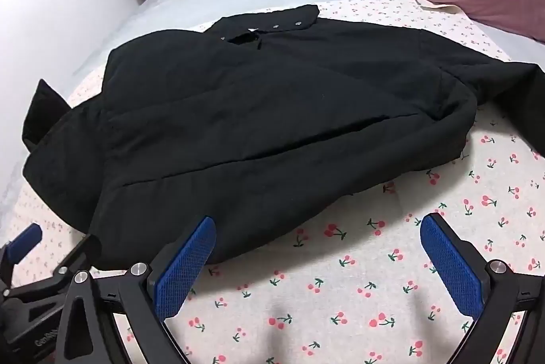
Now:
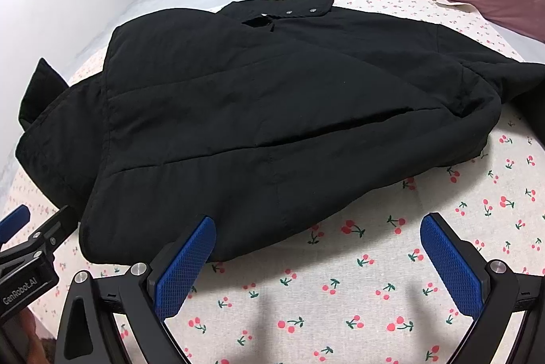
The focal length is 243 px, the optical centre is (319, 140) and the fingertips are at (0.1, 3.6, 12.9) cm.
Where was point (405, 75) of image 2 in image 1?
[384, 84]
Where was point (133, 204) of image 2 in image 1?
[135, 215]
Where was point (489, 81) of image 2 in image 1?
[466, 83]
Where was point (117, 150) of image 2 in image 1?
[119, 166]
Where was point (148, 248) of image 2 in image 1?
[150, 253]
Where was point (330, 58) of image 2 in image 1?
[312, 73]
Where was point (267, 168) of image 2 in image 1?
[253, 178]
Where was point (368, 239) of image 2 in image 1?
[349, 241]
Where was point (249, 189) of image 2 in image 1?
[238, 198]
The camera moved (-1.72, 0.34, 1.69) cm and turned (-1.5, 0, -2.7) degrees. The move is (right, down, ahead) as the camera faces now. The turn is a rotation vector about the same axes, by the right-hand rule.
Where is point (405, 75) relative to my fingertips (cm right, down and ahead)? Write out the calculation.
Match in image 1: (384, 84)
Lens distortion: too large to triangulate
Depth by eye ≈ 25.2 cm
Right of the camera ≈ 9.5 cm
Down from the camera ≈ -7.1 cm
From the fingertips = (right, down, depth) − fingertips = (9.5, -7.1, 25.2) − (0.1, 3.6, 12.9) = (9.4, -10.7, 12.3) cm
Between the fingers? no
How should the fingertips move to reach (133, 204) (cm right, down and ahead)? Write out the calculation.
Match in image 1: (135, 215)
Lens distortion: too large to triangulate
Depth by eye ≈ 15.2 cm
Right of the camera ≈ -15.5 cm
Down from the camera ≈ 5.3 cm
From the fingertips = (right, down, depth) − fingertips = (-15.5, 5.3, 15.2) − (0.1, 3.6, 12.9) = (-15.6, 1.7, 2.3) cm
Between the fingers? no
